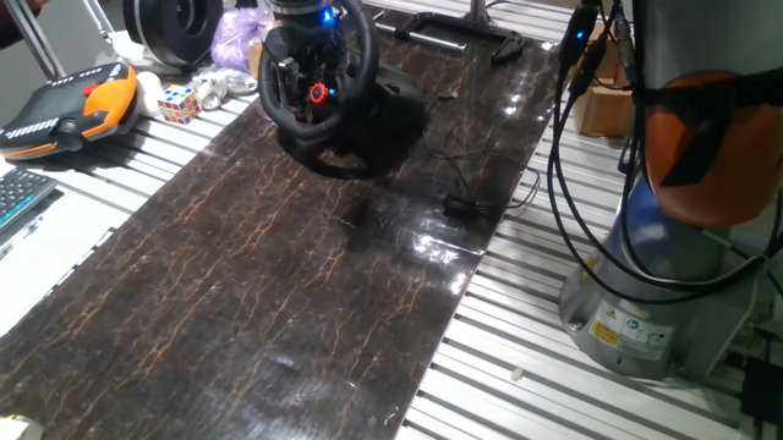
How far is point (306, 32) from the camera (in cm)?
70.8
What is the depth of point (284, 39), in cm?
72.5
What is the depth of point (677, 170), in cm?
48.6
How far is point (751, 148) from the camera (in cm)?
45.1
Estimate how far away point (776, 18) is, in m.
0.42
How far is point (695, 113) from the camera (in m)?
0.46
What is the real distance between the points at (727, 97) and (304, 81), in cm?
50.2
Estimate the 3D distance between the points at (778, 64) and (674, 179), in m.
0.11
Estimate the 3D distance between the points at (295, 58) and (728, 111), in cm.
50.1
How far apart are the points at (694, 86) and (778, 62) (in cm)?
5.8
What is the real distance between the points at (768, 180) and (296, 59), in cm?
54.1
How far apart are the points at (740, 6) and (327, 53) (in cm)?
50.1
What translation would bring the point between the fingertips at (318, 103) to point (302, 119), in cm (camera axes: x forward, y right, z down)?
-3.6, -1.8, 3.0
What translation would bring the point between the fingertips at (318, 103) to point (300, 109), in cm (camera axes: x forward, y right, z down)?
-5.0, -1.9, 1.9
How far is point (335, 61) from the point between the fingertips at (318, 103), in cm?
6.5
